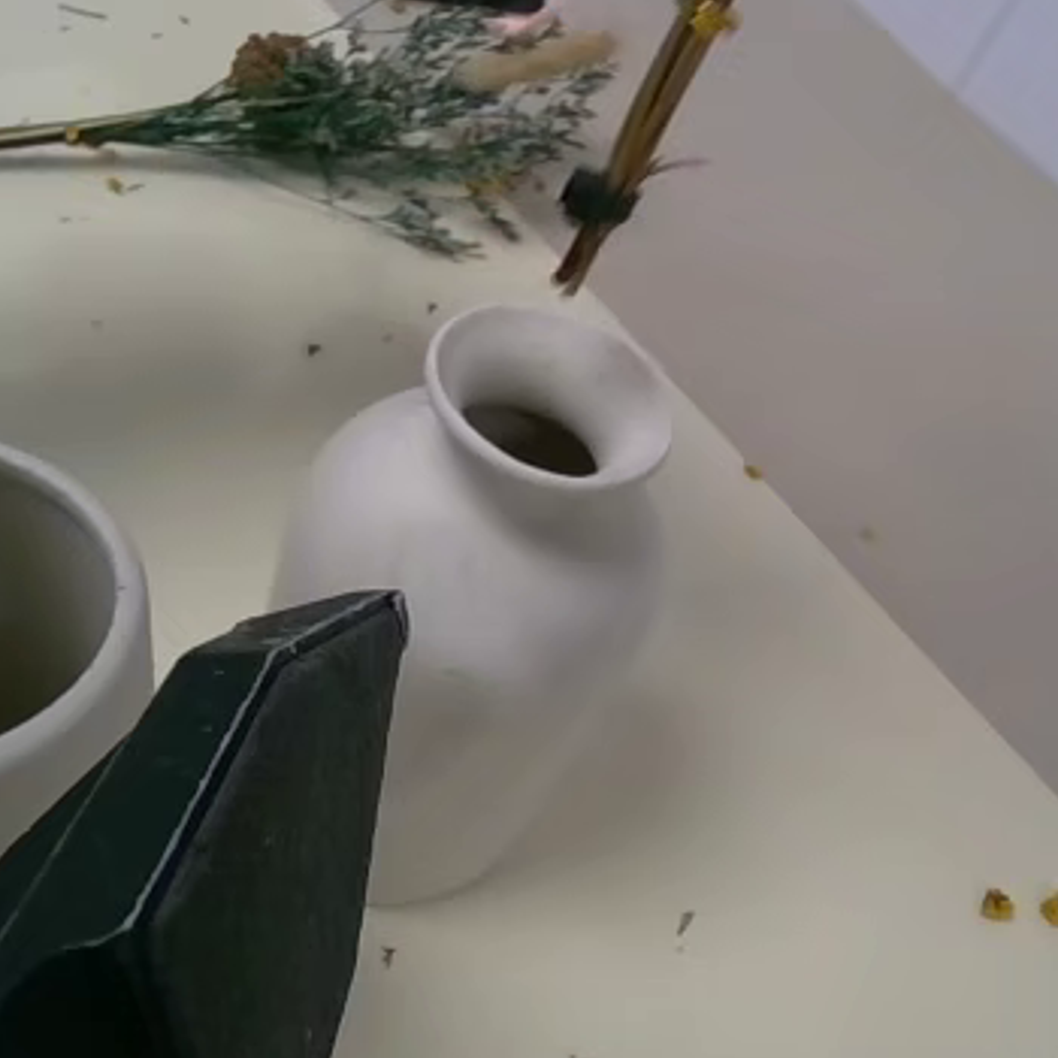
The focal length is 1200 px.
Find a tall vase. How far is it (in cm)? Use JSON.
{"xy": [485, 497], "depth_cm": 21.7}
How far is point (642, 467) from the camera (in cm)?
22.0
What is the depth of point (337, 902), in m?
0.084
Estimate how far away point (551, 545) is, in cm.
22.2
